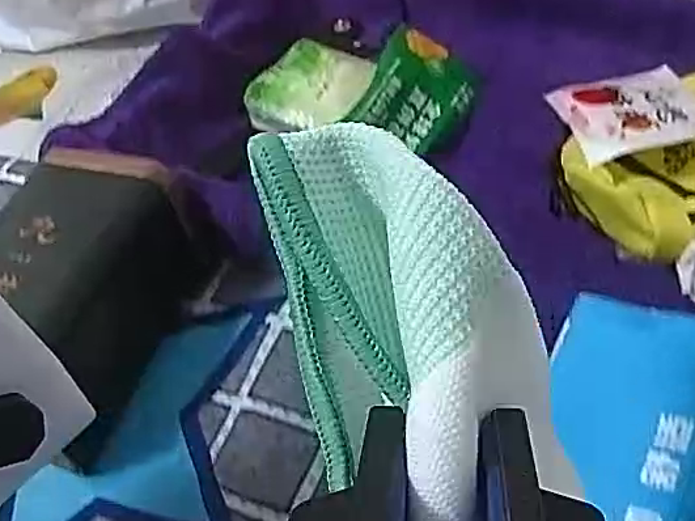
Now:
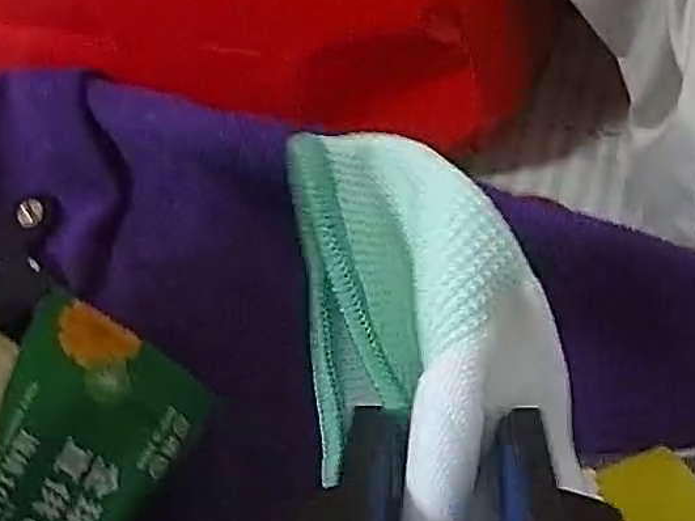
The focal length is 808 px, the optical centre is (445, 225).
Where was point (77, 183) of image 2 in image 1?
[374, 11]
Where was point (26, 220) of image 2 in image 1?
[340, 29]
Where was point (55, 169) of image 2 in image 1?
[355, 5]
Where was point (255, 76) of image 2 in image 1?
out of view
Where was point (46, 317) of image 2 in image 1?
[400, 34]
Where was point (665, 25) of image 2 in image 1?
out of view
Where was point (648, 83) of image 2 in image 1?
out of view
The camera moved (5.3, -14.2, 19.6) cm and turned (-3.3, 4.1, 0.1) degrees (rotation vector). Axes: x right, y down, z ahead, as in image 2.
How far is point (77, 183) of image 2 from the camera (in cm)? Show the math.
Same point in image 1: (374, 11)
Lens distortion: too large to triangulate
Depth ≈ 26.2 cm
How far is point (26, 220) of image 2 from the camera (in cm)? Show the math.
Same point in image 1: (340, 29)
Lens distortion: too large to triangulate
Depth ≈ 25.8 cm
